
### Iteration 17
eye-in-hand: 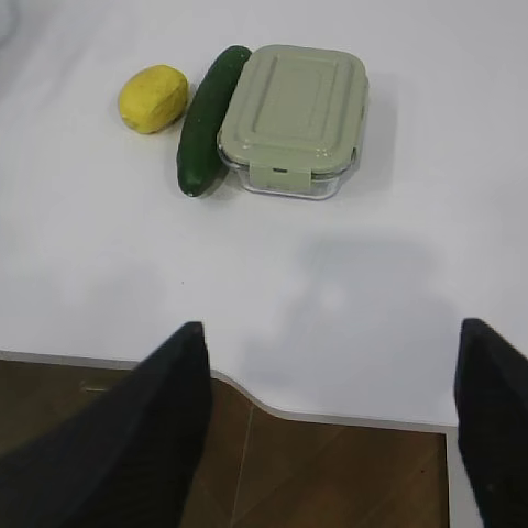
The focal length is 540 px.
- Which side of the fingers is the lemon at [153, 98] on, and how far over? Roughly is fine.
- left 6 inches

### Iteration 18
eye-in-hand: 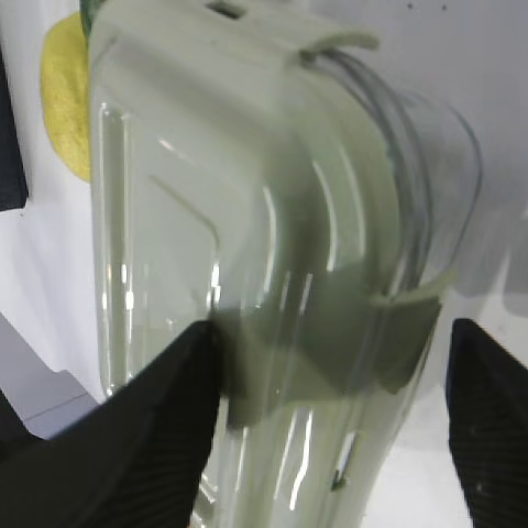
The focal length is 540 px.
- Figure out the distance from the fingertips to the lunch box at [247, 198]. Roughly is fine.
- 2 inches
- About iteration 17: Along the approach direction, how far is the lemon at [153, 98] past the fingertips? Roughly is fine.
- 14 inches
